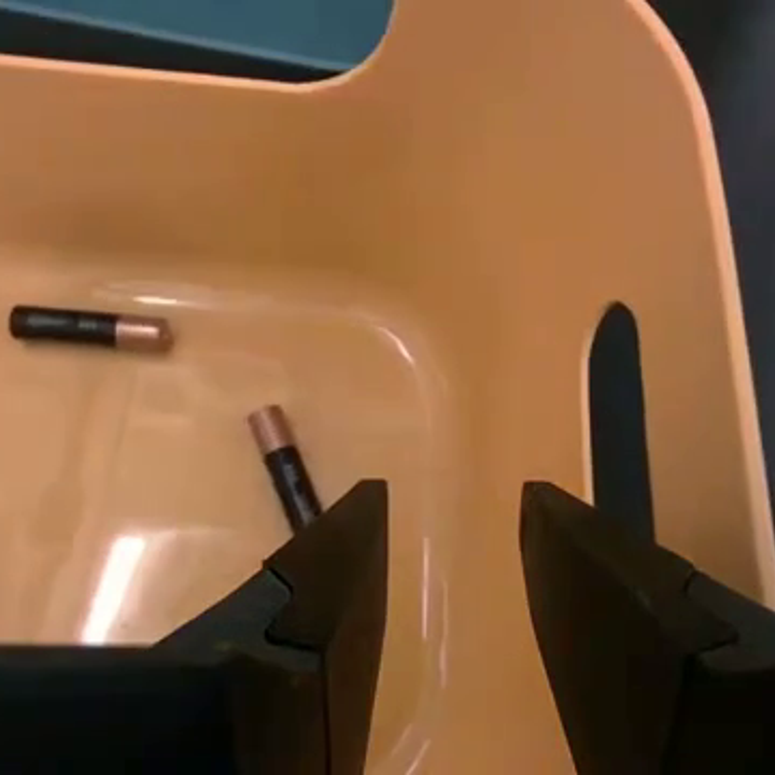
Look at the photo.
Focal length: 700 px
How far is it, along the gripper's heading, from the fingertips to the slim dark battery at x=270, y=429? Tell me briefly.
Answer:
Around 3.7 inches to go.
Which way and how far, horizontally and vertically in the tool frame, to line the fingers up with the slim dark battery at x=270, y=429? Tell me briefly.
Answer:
Move the gripper 1.8 inches left and 1.0 inches down.
